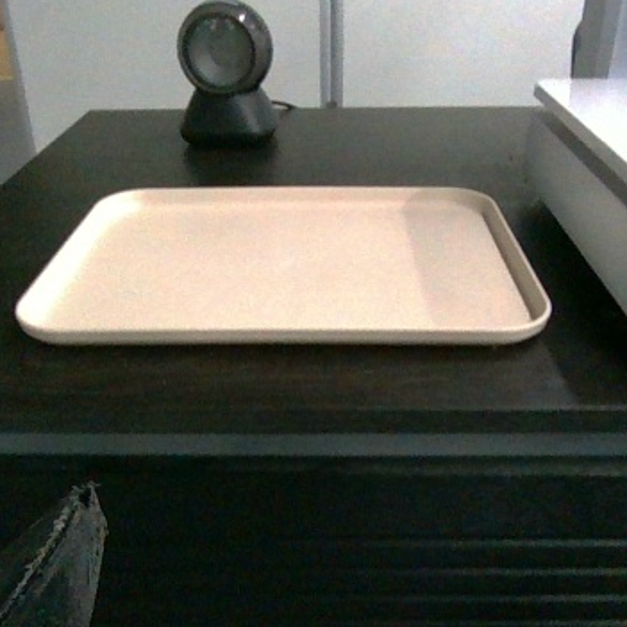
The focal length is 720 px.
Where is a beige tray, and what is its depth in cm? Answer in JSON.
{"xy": [281, 265], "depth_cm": 47.7}
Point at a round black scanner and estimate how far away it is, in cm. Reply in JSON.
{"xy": [227, 70], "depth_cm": 68.9}
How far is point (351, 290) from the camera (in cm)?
44.3
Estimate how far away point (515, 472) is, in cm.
35.6
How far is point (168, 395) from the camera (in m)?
0.356
